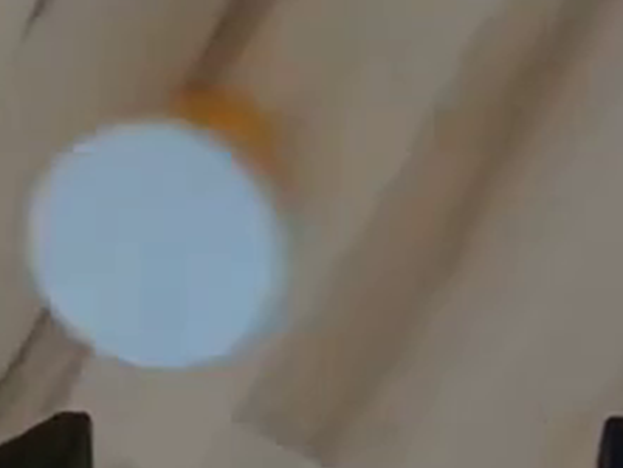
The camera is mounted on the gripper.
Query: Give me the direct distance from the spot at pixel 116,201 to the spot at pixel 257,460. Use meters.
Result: 0.115 meters
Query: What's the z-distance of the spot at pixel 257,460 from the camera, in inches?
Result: 9.8 inches
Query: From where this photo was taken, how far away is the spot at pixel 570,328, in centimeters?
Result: 23.4 centimeters
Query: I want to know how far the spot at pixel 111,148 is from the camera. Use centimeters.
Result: 15.7 centimeters
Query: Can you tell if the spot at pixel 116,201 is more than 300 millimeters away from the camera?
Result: no
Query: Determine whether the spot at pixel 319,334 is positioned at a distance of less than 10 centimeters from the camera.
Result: no
